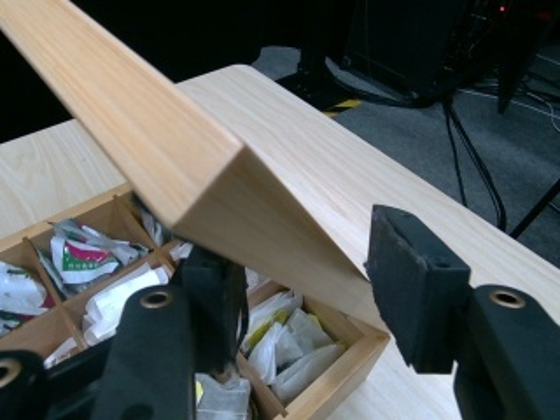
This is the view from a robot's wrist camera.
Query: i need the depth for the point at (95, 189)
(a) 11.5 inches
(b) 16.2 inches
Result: b
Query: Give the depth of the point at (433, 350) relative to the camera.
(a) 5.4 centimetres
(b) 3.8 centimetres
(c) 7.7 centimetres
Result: c
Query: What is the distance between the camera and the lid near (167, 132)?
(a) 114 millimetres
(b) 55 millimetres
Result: b
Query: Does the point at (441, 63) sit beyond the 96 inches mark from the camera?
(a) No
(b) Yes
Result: a
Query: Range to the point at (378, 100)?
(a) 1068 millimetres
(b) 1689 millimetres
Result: b
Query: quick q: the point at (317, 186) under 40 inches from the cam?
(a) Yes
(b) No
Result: a
